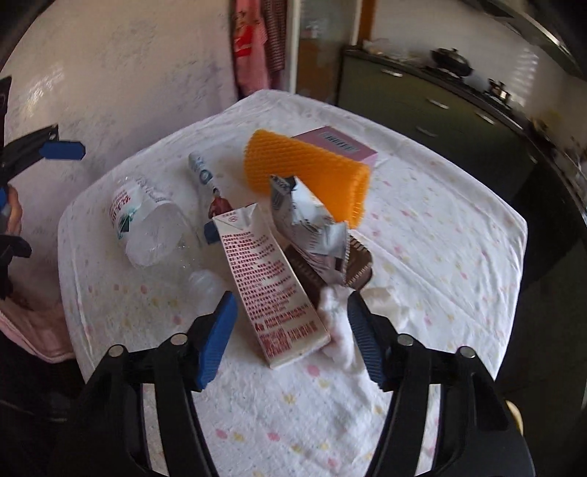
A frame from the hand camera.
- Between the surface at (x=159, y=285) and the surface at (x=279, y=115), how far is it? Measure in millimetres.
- About 364 mm.
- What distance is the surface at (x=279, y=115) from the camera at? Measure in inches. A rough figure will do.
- About 15 in.
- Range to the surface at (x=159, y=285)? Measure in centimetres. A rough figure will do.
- About 18 cm.
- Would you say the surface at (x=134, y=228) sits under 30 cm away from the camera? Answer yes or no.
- Yes.
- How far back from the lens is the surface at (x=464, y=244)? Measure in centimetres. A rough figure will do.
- About 23 cm.
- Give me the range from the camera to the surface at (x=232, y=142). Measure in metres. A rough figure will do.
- About 0.33 m.
